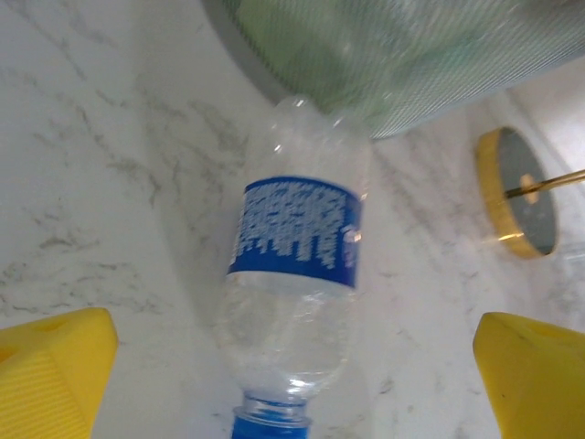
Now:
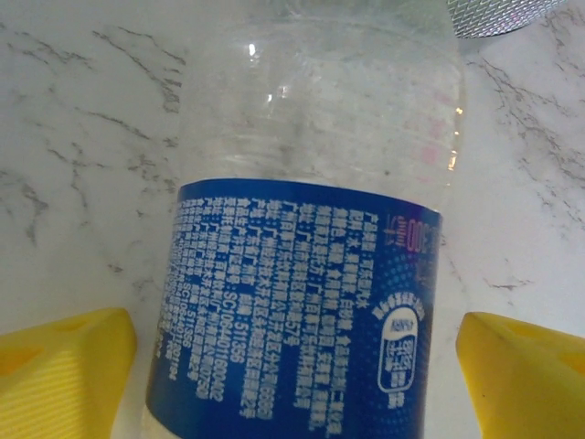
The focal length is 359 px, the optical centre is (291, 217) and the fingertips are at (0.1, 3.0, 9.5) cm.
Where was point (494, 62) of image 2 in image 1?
[381, 152]
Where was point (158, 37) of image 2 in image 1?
[218, 110]
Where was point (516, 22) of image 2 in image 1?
[392, 132]
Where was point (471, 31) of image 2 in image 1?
[370, 134]
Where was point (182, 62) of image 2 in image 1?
[229, 124]
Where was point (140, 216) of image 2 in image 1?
[204, 201]
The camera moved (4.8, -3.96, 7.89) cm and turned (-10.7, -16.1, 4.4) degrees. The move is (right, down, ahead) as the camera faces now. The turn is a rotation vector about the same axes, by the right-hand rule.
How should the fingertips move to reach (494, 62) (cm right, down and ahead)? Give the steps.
In image 1: (381, 152)
Lens distortion: small
With the camera's turn undone = (381, 152) rotated by (10.7, 16.1, -4.4) degrees = (500, 53)
Disparity in y = 53 - 62 = -9 px, too small to triangulate
Estimated depth: about 15.5 cm
Right of the camera: about 8.9 cm
Down from the camera: about -6.8 cm
Offset = (right, down, depth) - fingertips = (8.9, -6.8, 15.5) - (0.1, 3.0, 9.5) = (8.8, -9.8, 6.0) cm
If I closed now, would that point be between the fingertips? no
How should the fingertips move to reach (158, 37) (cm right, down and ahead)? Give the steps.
In image 1: (218, 110)
Lens distortion: small
With the camera's turn undone = (218, 110) rotated by (10.7, 16.1, -4.4) degrees = (307, 37)
Disparity in x = 307 - 158 = 149 px
Pixels from centre = 307 - 291 = 16 px
Depth = (focal length * move right - pixels from centre * move ahead) / disparity = (359 * 4.8 - 16 * 7.89) / 149 = (1723.2 - 126.24) / 149 = 1596.96 / 149 = 10.7 cm
Right of the camera = (x - centre x) * depth / focal length = (158 - 291) * 10.7 / 359 = -4.0 cm
Down from the camera = (y - centre y) * depth / focal length = (37 - 217) * 10.7 / 359 = -5.4 cm
Offset = (right, down, depth) - fingertips = (-4.0, -5.4, 10.7) - (0.1, 3.0, 9.5) = (-4.1, -8.4, 1.2) cm
If I closed now, would that point be between the fingertips? no
